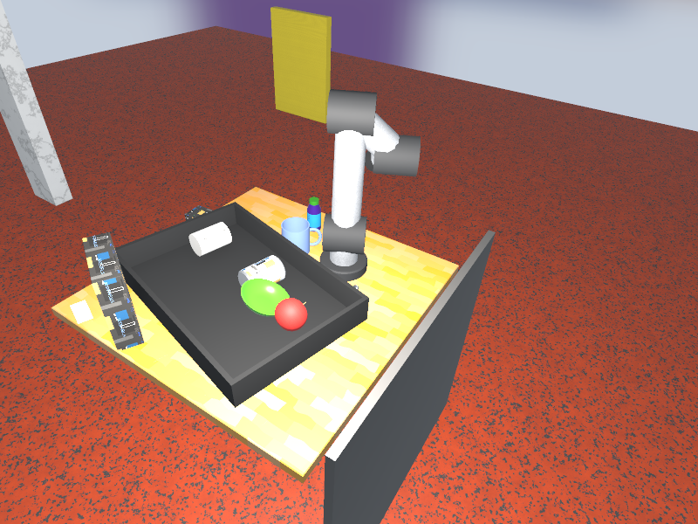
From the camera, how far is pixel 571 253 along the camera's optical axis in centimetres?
260.6

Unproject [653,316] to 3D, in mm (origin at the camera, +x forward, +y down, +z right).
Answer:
(2234, 258, 1443)

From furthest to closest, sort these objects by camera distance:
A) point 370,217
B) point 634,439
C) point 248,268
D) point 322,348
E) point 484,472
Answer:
1. point 370,217
2. point 634,439
3. point 484,472
4. point 248,268
5. point 322,348

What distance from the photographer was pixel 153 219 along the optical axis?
268.7 cm

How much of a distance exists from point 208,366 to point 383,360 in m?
0.399

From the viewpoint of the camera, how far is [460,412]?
1.770 metres

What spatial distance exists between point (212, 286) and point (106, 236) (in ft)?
0.983

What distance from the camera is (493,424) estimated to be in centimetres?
173.5

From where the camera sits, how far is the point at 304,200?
2926mm

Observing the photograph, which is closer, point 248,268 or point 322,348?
point 322,348

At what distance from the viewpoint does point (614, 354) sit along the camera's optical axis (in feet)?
6.678

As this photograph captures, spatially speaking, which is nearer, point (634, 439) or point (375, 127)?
point (375, 127)

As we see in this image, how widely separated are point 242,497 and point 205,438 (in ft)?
0.839

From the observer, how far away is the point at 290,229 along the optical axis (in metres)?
1.441

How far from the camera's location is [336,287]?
1.252 meters

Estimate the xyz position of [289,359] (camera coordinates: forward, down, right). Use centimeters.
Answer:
(105.8, 21.8, -13.4)

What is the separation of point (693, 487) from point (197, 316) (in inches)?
66.85
